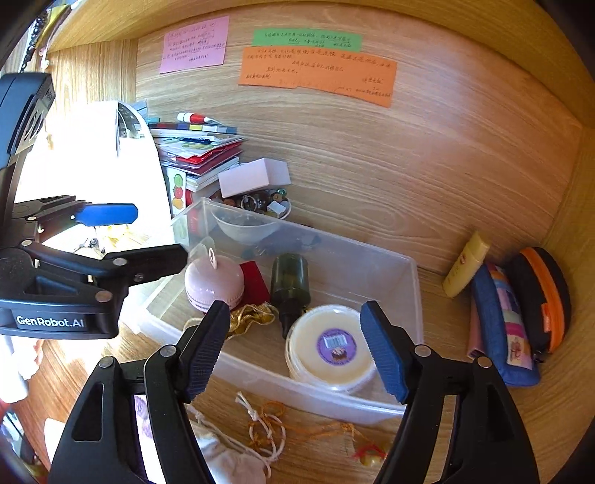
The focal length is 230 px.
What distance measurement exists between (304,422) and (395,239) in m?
0.268

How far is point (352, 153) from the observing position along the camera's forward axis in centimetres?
27.3

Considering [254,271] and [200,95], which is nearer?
[254,271]

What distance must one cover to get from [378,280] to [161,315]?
9.50 inches

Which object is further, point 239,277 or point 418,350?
point 239,277

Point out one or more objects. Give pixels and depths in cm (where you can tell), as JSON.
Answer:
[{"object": "knotted cord", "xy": [268, 424]}, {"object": "zip pouches", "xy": [498, 320]}, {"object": "yellow tube", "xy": [465, 264], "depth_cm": 24.3}, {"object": "white cloth bag", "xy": [223, 458]}]

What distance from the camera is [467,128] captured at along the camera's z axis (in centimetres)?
19.3

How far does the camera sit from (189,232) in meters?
0.248

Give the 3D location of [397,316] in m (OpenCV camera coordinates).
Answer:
(0.102, 0.069, 0.204)

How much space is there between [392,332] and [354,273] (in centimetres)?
16.6

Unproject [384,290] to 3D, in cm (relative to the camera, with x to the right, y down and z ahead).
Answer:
(10.4, 5.0, 24.8)

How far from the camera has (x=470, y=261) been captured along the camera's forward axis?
0.235 m

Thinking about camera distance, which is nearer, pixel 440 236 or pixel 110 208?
pixel 110 208

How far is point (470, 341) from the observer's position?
209 millimetres

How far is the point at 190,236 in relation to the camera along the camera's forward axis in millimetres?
252

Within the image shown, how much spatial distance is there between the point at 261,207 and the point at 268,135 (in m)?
0.108

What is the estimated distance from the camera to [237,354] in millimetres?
193

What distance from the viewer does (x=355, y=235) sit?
0.335m
